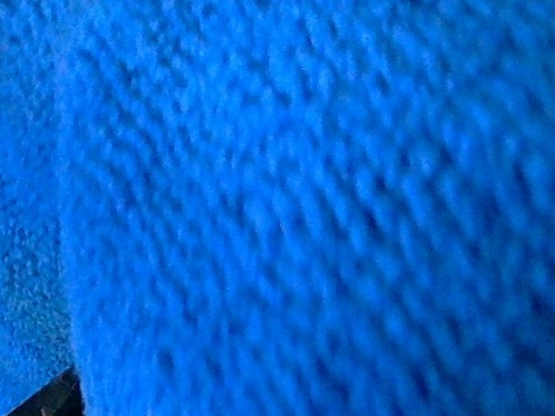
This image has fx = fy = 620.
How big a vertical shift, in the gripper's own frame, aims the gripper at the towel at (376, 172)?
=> Up 1.8 in.
